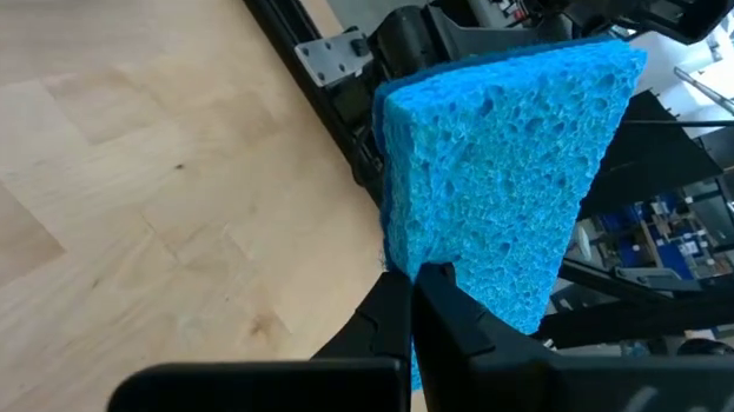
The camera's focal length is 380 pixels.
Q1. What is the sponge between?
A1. The sponge is between your black gripper fingers.

Q2. From the camera, how far is the point at column 451, row 46, in cm? A rough figure will do. Leave out the unit.
A2. 38

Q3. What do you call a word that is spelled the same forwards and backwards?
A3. A word that reads the same in both directions is called a palindrome.

Q4. The point at column 566, row 164 is less than 7 cm from camera, true?
A4. No

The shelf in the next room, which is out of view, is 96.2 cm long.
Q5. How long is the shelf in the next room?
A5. 96.2 cm

Q6. Which one is less deep in the scene, the point at column 292, row 38 or the sponge at column 495, row 171?
A6. sponge at column 495, row 171

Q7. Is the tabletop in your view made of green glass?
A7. No, it's light wood.

Q8. Which is nearest the camera out of the point at column 26, row 134 and the point at column 255, row 161?
A8. point at column 26, row 134

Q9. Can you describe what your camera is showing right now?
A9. Black gripper fingers are holding a bright blue sponge beside a light wooden tabletop, with black robot hardware and a cluttered room in the background.

